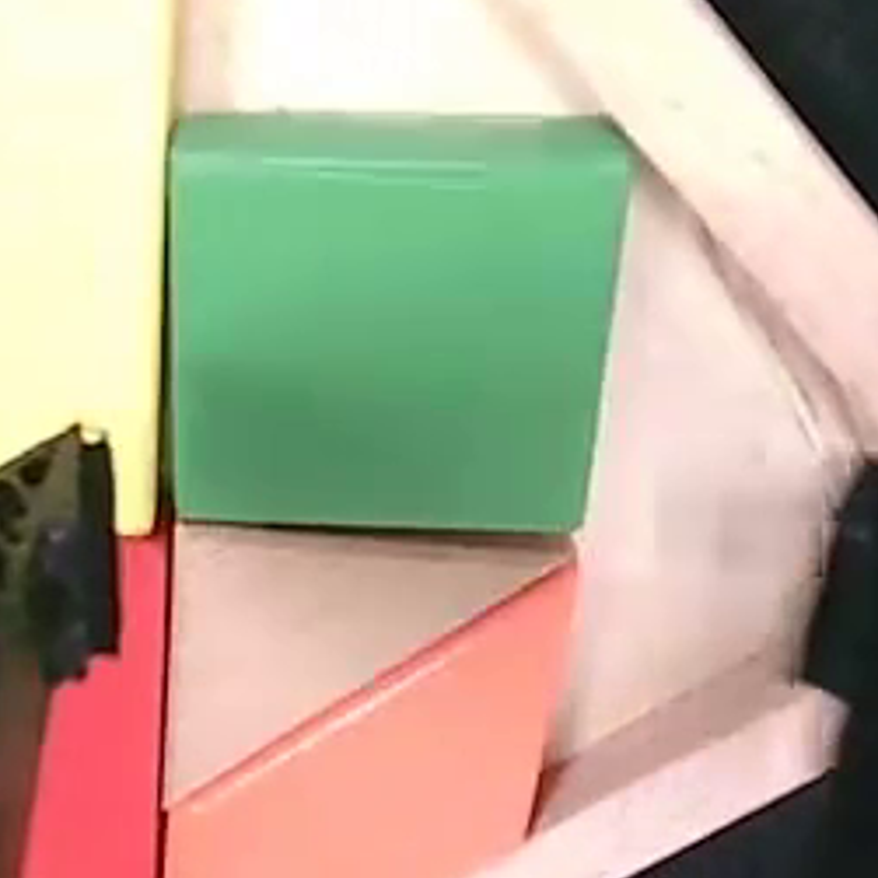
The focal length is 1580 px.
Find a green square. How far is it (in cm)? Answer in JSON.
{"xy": [390, 281], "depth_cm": 13.1}
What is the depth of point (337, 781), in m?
0.160
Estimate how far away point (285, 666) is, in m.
0.155
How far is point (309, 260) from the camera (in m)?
0.131
